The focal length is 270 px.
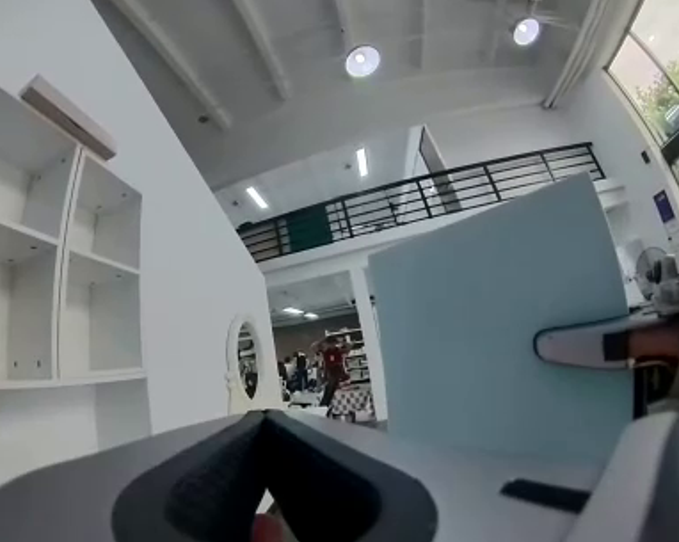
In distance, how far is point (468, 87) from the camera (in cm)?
524.2

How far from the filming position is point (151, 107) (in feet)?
3.980

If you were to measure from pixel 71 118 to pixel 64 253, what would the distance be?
36.3cm

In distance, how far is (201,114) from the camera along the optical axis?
441.2 cm

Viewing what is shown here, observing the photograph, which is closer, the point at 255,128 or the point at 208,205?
the point at 208,205

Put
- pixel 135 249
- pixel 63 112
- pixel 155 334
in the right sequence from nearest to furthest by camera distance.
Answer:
pixel 63 112 → pixel 135 249 → pixel 155 334

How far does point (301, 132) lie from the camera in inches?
203.11

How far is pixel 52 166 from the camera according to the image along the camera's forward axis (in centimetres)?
44.1

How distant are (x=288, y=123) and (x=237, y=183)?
168.6 cm

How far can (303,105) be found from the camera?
509.5cm

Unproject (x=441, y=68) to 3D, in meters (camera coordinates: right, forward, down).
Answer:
(2.407, 5.048, -4.202)

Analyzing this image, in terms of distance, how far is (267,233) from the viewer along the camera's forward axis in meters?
4.834

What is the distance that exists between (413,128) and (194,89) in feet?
14.914

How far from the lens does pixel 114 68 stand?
88.4cm

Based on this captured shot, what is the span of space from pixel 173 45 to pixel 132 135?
4.165 metres

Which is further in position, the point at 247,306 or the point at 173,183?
the point at 247,306

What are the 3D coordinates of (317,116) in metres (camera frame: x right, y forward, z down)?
(-0.319, 5.140, -3.187)
